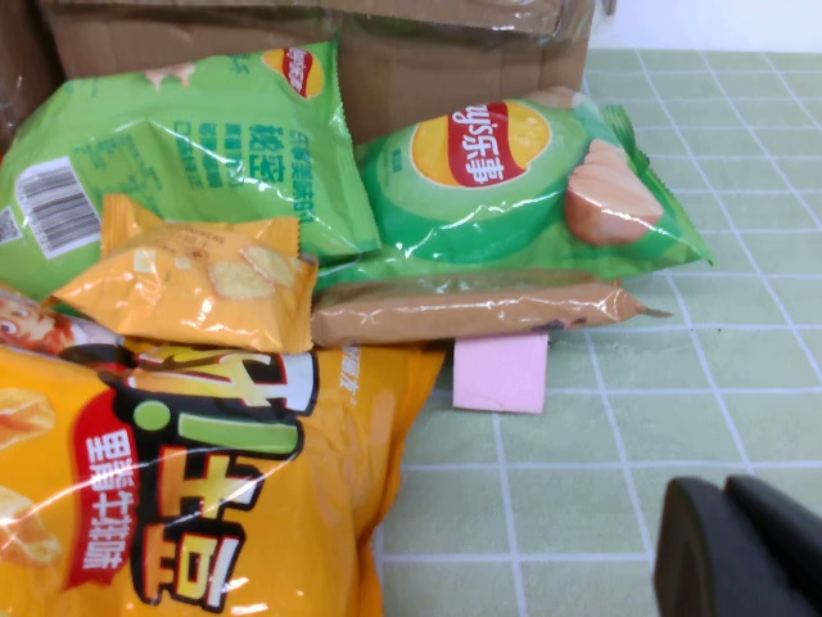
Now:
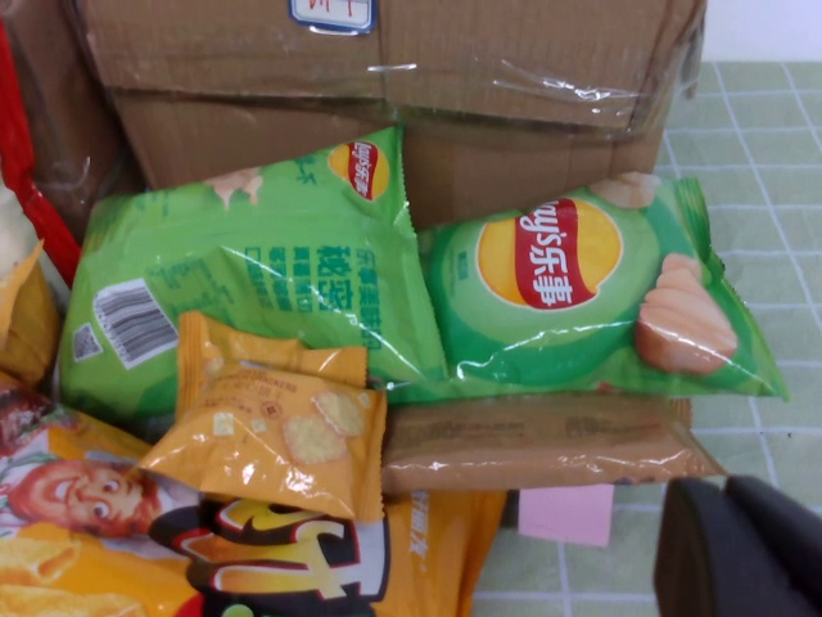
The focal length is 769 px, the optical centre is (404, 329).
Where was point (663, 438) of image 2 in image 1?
[594, 283]
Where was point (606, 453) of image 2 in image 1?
[539, 295]
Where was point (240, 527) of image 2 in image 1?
[160, 361]
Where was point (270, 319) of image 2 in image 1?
[199, 204]
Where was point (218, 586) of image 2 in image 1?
[132, 384]
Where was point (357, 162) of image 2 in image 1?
[292, 61]
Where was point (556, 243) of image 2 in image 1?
[488, 132]
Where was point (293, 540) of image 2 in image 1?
[216, 362]
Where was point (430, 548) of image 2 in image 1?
[361, 389]
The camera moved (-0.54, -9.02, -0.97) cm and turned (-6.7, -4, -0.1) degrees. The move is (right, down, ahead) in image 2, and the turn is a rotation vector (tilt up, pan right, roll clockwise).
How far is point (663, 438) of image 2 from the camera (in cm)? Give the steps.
In image 1: (594, 283)
Lens distortion: small
Without the rotation = (594, 283) rotated by (6.7, 4, 0.1) degrees = (655, 190)
Parallax in y = 190 − 438 = -248 px
Pixels from centre = 190 − 329 = -139 px
Depth = (focal length × move down − pixels from centre × move ahead) ÷ parallax = (769 × (-9.02) − (-139) × (-0.97)) ÷ (-248) = (-6936.38 − 134.83) ÷ (-248) = -7071.21 ÷ (-248) = 28.5 cm
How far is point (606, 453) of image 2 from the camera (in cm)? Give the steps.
In image 1: (539, 295)
Lens distortion: small
Without the rotation = (539, 295) rotated by (6.7, 4, 0.1) degrees = (597, 203)
Parallax in y = 203 − 453 = -250 px
Pixels from centre = 203 − 329 = -126 px
Depth = (focal length × move down − pixels from centre × move ahead) ÷ parallax = (769 × (-9.02) − (-126) × (-0.97)) ÷ (-250) = (-6936.38 − 122.22) ÷ (-250) = -7058.6 ÷ (-250) = 28.2 cm
